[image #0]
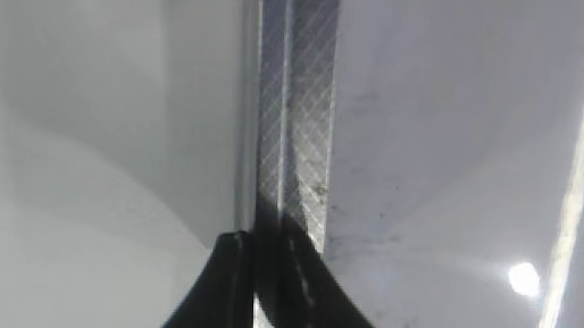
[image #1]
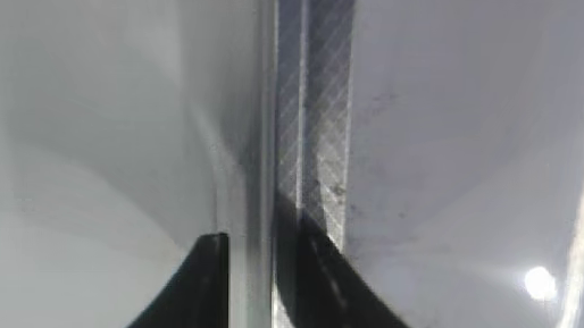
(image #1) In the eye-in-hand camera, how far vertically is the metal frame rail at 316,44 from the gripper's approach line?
About 2.0 in up.
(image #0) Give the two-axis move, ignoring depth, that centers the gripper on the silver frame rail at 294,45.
Roughly 0.2 in to the right and 2.0 in up.
